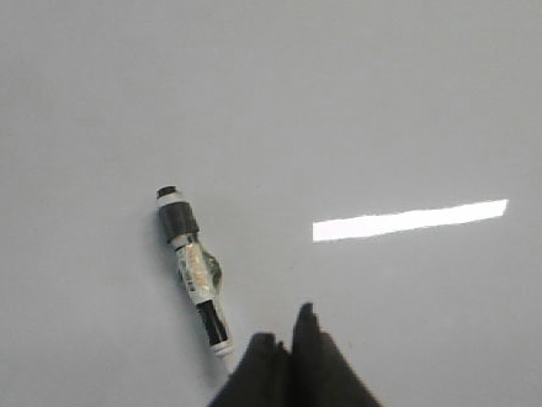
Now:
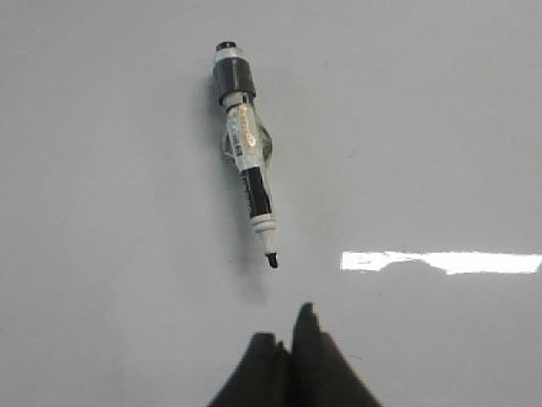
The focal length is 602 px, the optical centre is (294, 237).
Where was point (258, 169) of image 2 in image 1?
[210, 302]
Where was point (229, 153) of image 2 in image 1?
[183, 284]
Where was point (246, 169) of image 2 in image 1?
[200, 303]
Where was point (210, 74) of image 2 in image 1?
[156, 211]
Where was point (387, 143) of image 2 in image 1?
[321, 252]
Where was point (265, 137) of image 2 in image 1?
[213, 265]
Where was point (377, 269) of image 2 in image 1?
hidden
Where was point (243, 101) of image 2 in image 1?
[189, 241]
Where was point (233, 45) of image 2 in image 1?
[173, 189]
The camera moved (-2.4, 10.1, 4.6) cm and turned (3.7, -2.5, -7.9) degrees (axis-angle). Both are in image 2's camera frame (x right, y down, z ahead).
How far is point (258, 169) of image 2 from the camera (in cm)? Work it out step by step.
Same point in image 1: (210, 302)
Lens distortion: small
With the camera's turn undone = (210, 302) rotated by (-3.7, 2.5, 7.9) degrees = (225, 331)
Shift in y = 331 - 169 = 162 px
Pixels from centre = 331 - 237 = 94 px
Depth = (focal length * move down - pixels from centre * move ahead) / shift = (602 * 10.1 - 94 * 4.6) / 162 = (6080.2 - 432.4) / 162 = 5647.8 / 162 = 34.9 cm
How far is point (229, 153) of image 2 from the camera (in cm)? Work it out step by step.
Same point in image 1: (183, 284)
Lens distortion: small
With the camera's turn undone = (183, 284) rotated by (-3.7, 2.5, 7.9) degrees = (201, 309)
Shift in y = 309 - 153 = 156 px
Pixels from centre = 309 - 237 = 72 px
Depth = (focal length * move down - pixels from centre * move ahead) / shift = (602 * 10.1 - 72 * 4.6) / 156 = (6080.2 - 331.2) / 156 = 5749 / 156 = 36.9 cm
